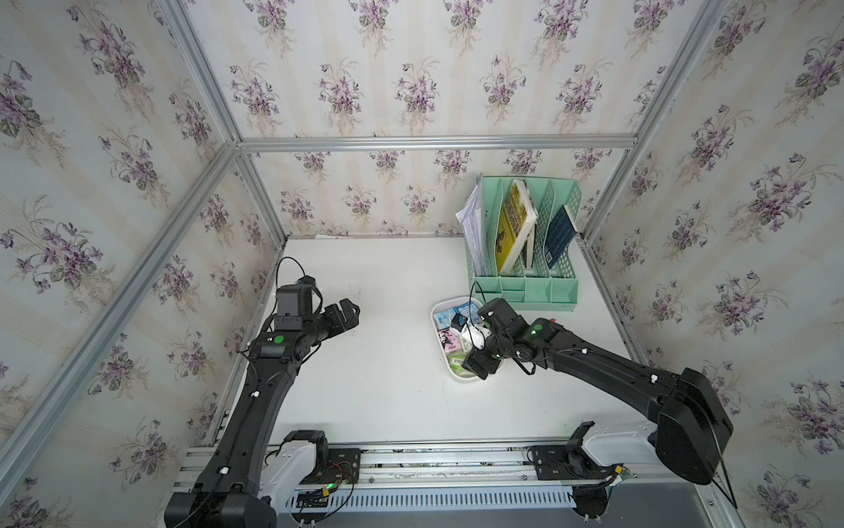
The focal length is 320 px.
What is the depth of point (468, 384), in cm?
87.2
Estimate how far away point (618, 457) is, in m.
0.576
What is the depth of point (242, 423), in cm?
43.7
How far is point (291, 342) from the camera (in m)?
0.531
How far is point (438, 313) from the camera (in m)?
0.947
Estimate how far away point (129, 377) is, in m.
0.632
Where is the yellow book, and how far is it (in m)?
(518, 214), 0.961 m
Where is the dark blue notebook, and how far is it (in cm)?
(562, 231), 106.1 cm
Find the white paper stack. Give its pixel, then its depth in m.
(471, 215), 0.879 m
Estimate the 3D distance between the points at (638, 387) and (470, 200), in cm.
60.6
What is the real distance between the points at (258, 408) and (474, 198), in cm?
72.0
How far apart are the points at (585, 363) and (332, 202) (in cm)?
95.3
